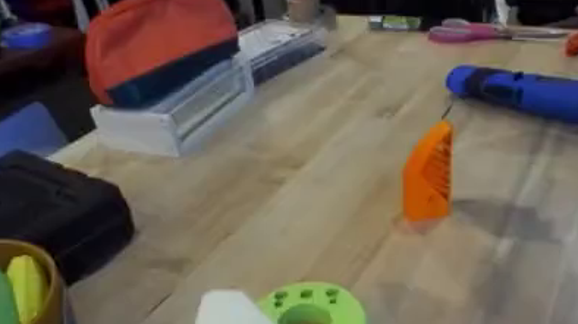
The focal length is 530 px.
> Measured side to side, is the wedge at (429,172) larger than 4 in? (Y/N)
N
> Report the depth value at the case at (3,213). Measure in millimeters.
I'd say 443 mm.
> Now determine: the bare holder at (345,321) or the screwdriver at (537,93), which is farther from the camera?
The screwdriver.
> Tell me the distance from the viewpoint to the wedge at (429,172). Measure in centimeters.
Looks like 45.8 cm.
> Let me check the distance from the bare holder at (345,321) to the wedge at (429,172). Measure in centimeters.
It's about 16.0 cm.
